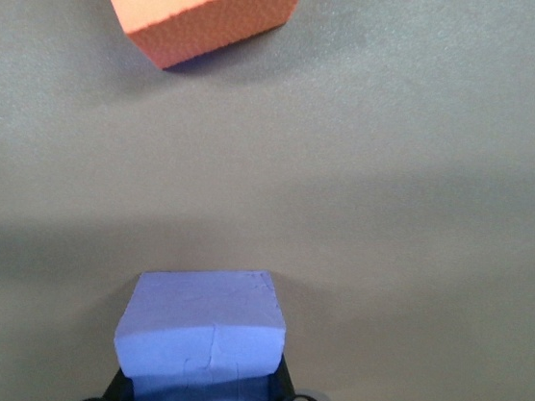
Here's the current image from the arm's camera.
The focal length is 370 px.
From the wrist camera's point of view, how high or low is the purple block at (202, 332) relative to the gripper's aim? 0.028 m up.
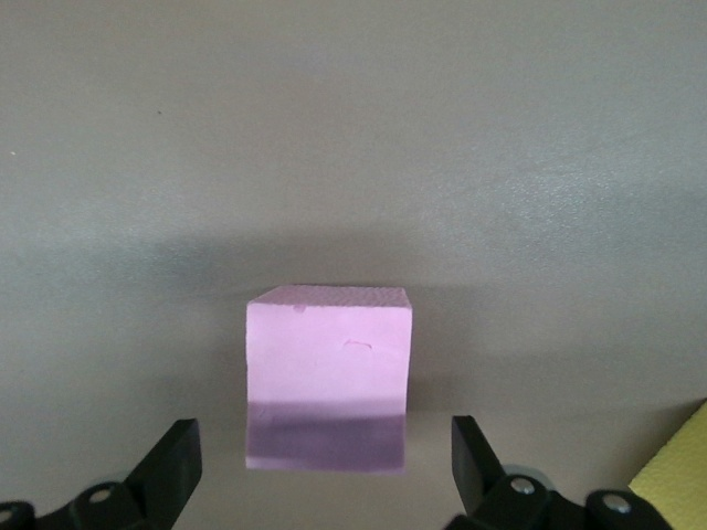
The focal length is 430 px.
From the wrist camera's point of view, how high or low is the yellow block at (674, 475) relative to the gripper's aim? 0.038 m down.
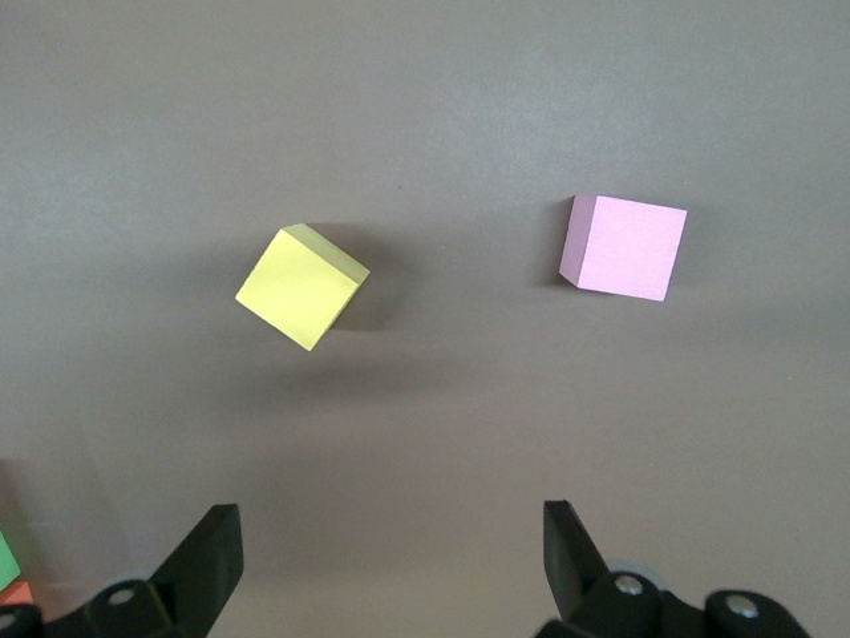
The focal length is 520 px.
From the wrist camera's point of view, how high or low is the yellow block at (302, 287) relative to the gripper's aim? 0.061 m up.
